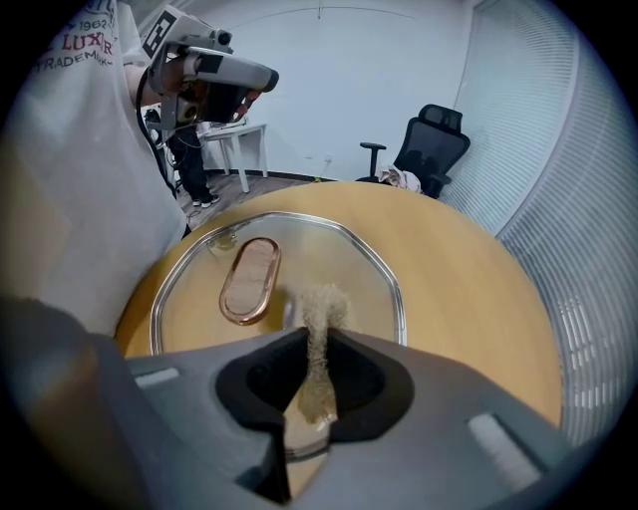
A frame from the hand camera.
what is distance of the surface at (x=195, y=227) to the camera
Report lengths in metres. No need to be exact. Somewhere near 1.28 metres.
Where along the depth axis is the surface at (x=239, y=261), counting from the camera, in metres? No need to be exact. 0.11 metres, roughly.
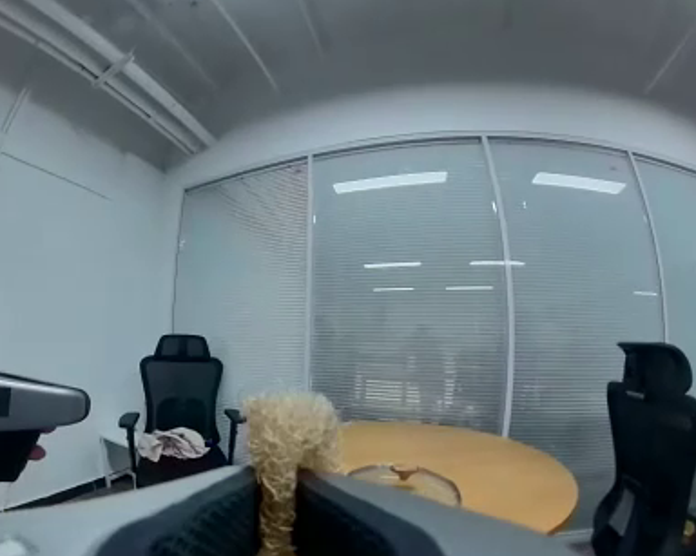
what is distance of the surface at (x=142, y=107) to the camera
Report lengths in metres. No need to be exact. Somewhere near 1.56 metres.
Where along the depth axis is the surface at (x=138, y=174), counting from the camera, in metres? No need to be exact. 1.90 metres, roughly.
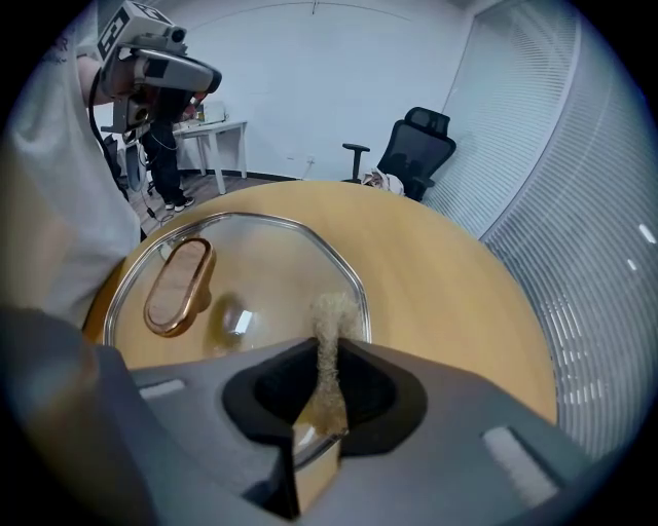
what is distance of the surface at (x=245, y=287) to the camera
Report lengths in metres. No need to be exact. Somewhere near 0.16 metres.
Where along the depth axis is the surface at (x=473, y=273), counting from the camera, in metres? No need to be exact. 0.27 metres, roughly.
